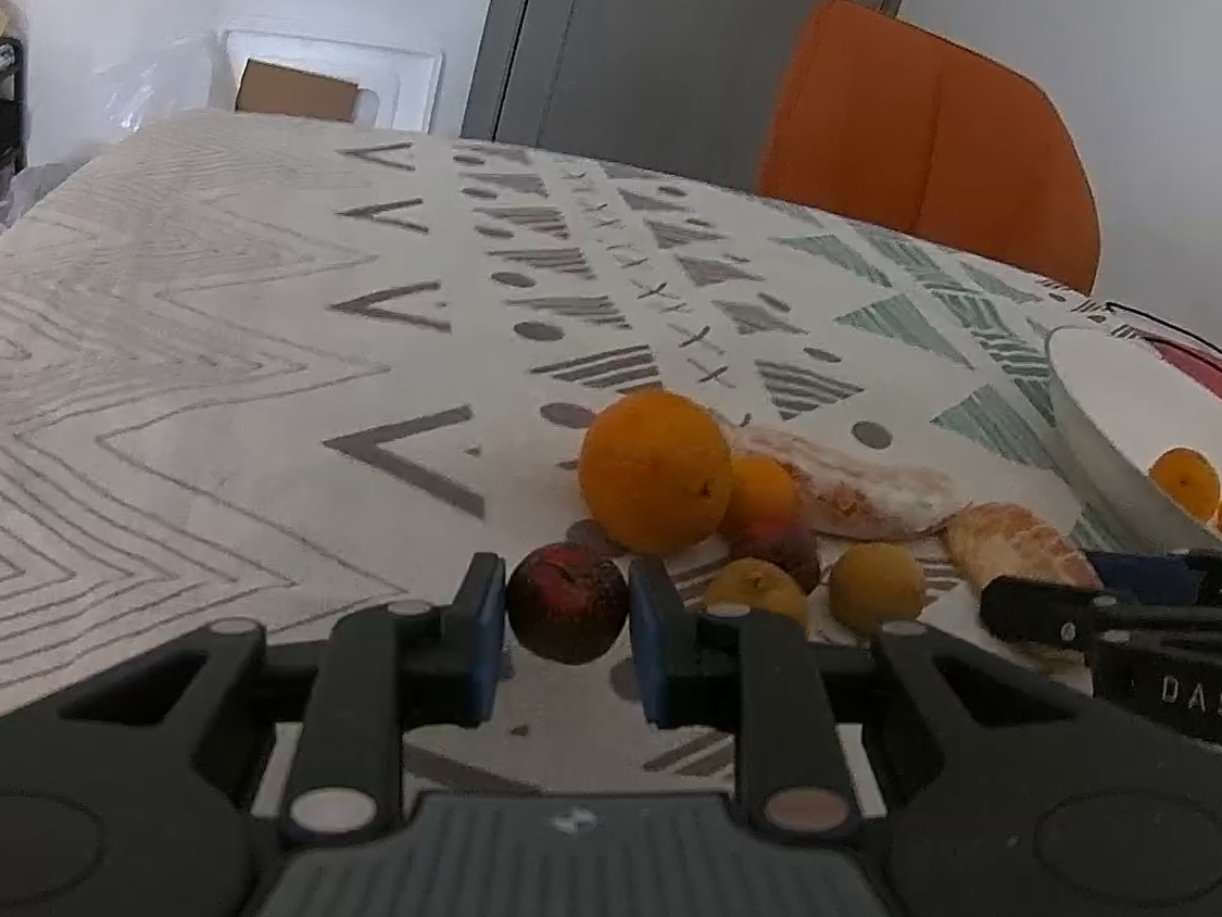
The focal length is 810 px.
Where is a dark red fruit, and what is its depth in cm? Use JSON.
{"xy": [565, 590], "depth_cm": 13.3}
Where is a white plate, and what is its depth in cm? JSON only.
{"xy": [1120, 404], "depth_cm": 36.4}
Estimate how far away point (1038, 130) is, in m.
0.803
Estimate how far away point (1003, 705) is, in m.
0.077
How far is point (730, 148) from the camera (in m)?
1.738
